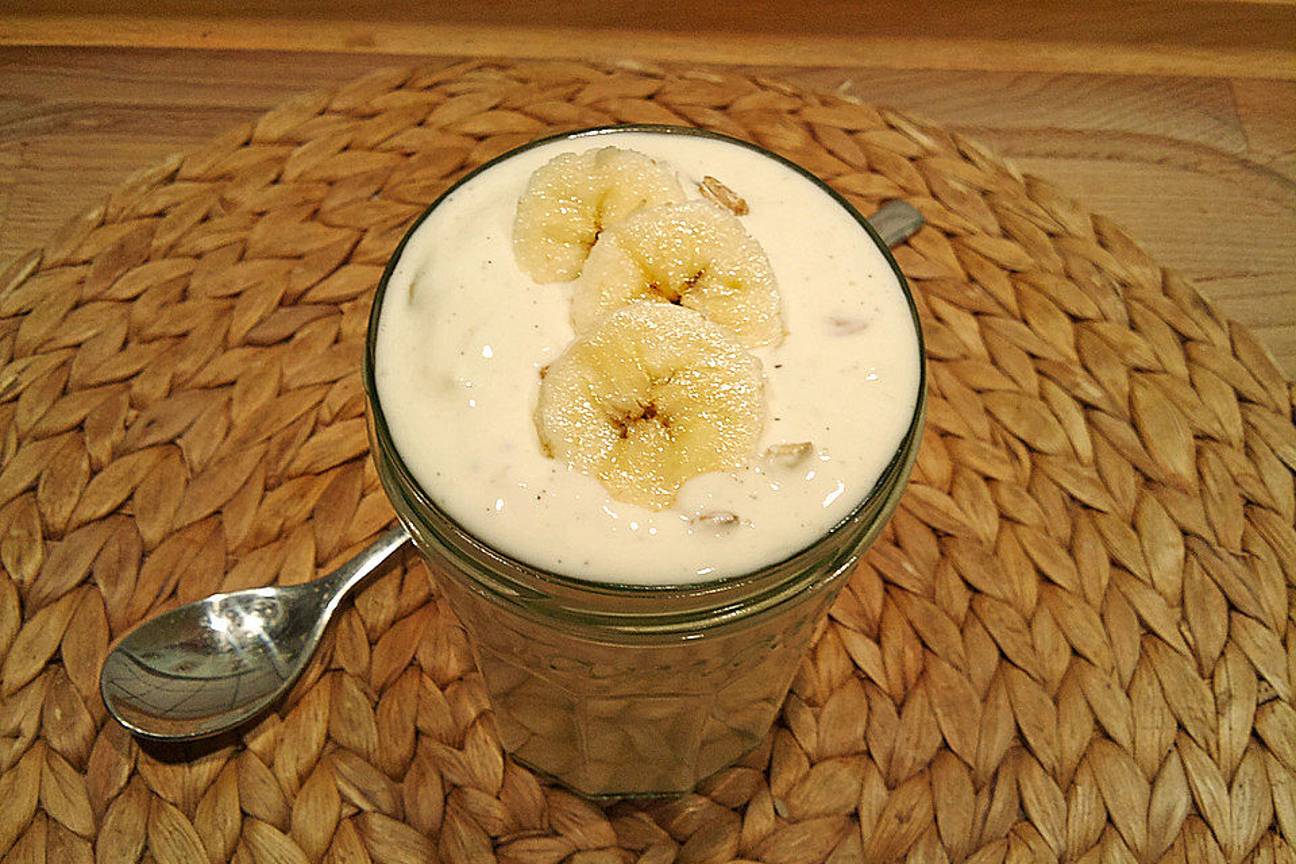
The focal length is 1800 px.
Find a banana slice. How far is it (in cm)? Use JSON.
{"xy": [652, 402], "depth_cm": 25.1}
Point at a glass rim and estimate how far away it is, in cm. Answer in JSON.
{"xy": [636, 589], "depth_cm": 23.9}
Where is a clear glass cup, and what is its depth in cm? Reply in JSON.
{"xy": [633, 639], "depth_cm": 25.1}
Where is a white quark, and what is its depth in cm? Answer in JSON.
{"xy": [525, 323], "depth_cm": 25.9}
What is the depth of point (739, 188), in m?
0.28
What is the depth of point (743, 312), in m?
0.26
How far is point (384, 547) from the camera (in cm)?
32.3
